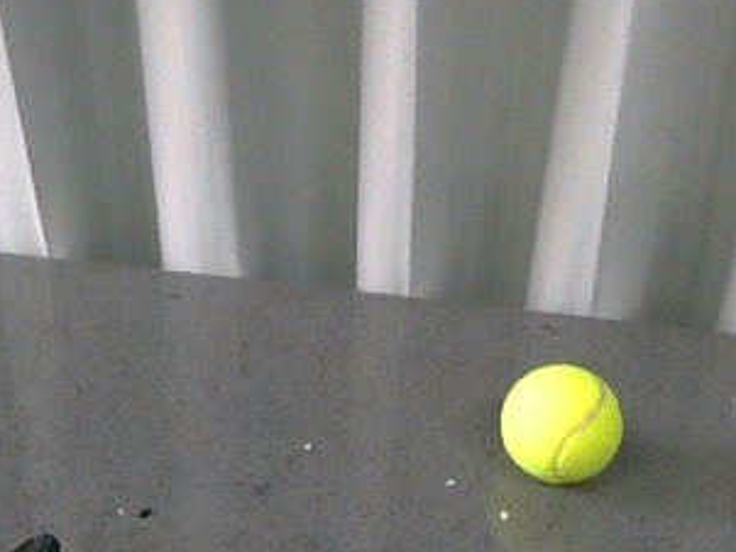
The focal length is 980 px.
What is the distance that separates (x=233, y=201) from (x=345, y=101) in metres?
0.118

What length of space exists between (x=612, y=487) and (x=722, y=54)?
0.964 feet

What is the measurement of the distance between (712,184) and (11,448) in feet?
1.617

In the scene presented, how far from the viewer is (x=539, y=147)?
69.3 cm

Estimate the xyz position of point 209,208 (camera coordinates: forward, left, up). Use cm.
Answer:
(75.5, 12.1, 5.0)

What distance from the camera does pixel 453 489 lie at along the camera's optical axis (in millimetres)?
540

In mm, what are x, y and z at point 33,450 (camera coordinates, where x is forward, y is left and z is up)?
(558, 194, -102)

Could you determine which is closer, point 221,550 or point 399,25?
point 221,550

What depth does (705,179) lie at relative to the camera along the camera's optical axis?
2.249 ft

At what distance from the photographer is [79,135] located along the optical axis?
766 mm

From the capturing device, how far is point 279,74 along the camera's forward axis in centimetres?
70.2

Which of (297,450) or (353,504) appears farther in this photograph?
(297,450)

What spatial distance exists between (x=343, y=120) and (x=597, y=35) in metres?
0.183

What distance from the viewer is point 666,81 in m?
0.654

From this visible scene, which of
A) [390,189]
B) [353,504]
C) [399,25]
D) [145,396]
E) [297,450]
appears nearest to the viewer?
[353,504]

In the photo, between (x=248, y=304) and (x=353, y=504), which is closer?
(x=353, y=504)

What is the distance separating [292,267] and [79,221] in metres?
0.179

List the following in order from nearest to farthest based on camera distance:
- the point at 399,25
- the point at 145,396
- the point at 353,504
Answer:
1. the point at 353,504
2. the point at 145,396
3. the point at 399,25

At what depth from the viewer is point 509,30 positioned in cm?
66.3

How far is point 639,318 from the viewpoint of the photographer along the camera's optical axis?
0.740 meters

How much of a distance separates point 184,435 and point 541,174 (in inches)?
12.26

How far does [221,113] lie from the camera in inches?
28.11

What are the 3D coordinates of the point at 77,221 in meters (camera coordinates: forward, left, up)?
(0.795, 0.235, 0.043)
